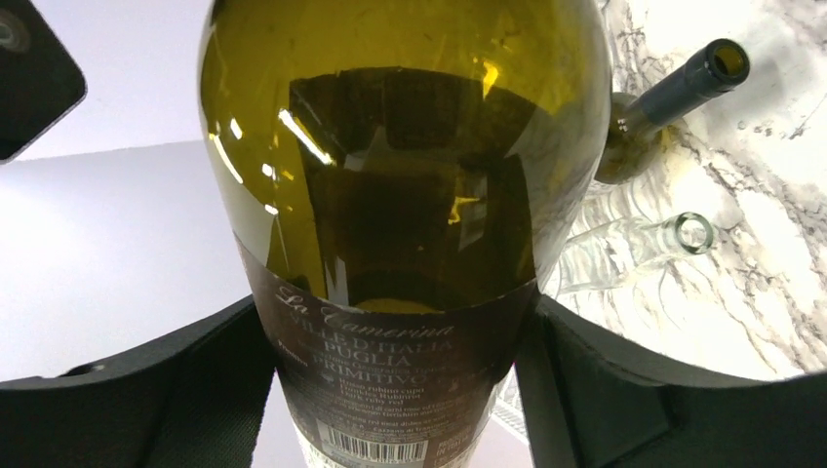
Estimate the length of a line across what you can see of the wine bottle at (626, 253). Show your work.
Physical span ≈ 6.1 cm
Opposite edges: (614, 220), (636, 280)
Span in pixels = √((636 − 614)² + (280 − 220)²) = 64 px
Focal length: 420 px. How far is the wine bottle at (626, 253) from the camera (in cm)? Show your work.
Distance from the camera = focal length × physical span ÷ span in pixels = 420 × 6.1 ÷ 64 = 40.0 cm
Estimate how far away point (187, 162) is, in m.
0.77
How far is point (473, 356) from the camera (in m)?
0.09
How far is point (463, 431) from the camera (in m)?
0.12
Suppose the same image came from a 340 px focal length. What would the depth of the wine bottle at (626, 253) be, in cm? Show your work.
Distance from the camera = focal length × physical span ÷ span in pixels = 340 × 6.1 ÷ 64 = 32.4 cm
